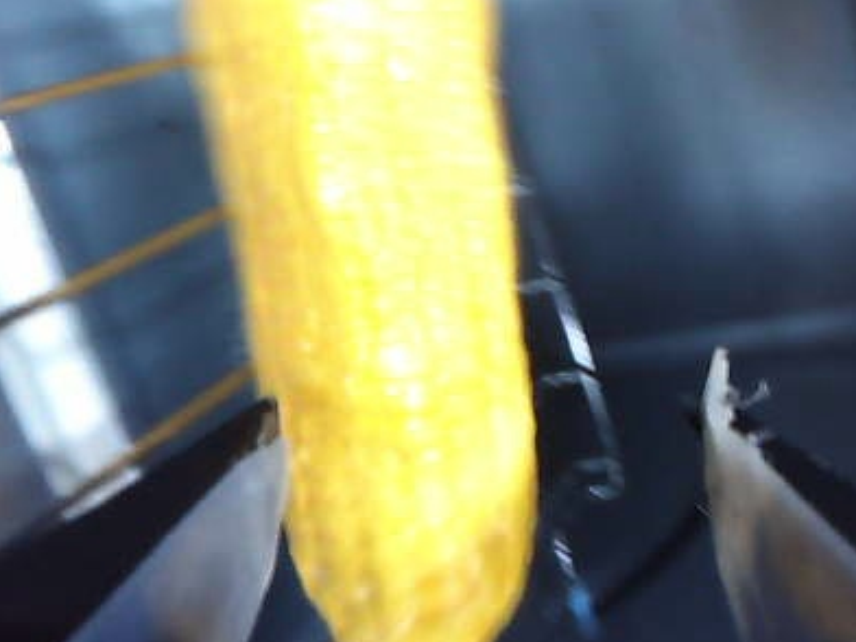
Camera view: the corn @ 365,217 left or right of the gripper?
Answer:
left
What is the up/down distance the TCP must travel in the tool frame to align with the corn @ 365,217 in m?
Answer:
up 0.031m
